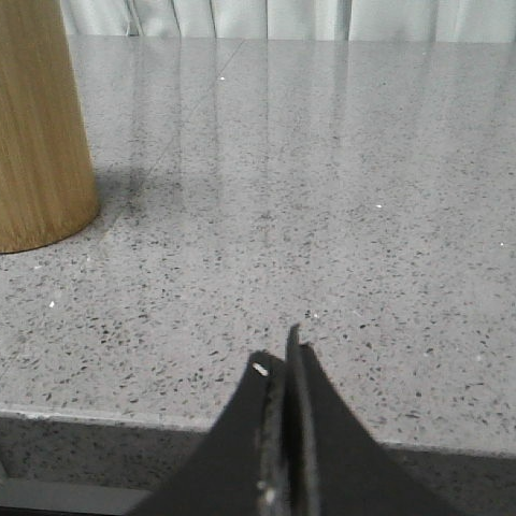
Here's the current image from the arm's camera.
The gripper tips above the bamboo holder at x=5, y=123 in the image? No.
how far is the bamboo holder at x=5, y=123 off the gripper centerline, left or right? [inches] The arm's lateral step to align the jaws with the bamboo holder at x=5, y=123 is 5 in to the left.
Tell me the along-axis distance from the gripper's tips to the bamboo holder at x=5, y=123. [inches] Moving straight along its axis, the tool tip reaches the level of the bamboo holder at x=5, y=123 after 6 in.
